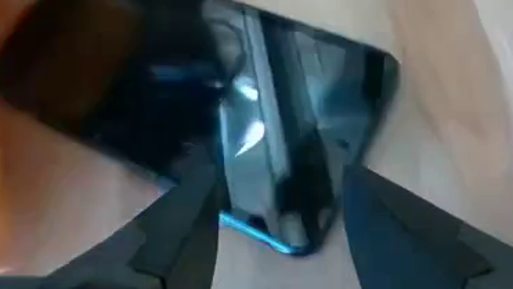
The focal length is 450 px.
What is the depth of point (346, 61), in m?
0.155
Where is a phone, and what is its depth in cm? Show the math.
Pixel: (162, 71)
Endpoints: (147, 172), (229, 0)
Size in the image = √((229 - 147)² + (172 - 0)²) = 191 px
True size ≈ 7.2 cm
Distance = focal length · true size / size in the image = 450 · 7.2 / 191 = 17.0 cm
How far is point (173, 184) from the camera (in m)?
0.151
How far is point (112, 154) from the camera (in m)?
0.160
